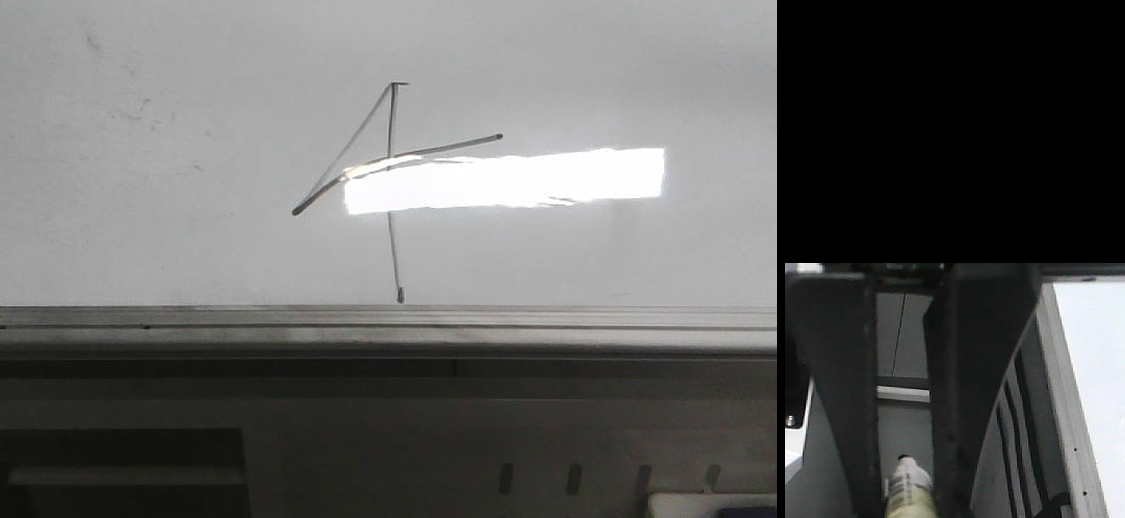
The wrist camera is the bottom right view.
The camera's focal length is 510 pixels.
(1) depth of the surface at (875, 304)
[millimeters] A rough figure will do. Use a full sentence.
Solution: Along the camera's viewing axis, the surface at (875, 304) is 112 millimeters out.
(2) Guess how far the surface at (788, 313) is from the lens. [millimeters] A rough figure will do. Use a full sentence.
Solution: Measured from the camera, the surface at (788, 313) is 110 millimeters away.
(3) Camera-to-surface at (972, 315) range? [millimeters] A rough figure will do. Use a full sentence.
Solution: The camera's distance to the surface at (972, 315) comes out to 116 millimeters.
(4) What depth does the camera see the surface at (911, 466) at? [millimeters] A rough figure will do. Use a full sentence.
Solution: As far as I can tell, the surface at (911, 466) is 124 millimeters from the camera.
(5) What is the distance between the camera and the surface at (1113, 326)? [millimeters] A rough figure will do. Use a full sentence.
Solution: From the lens, the surface at (1113, 326) is about 402 millimeters away.
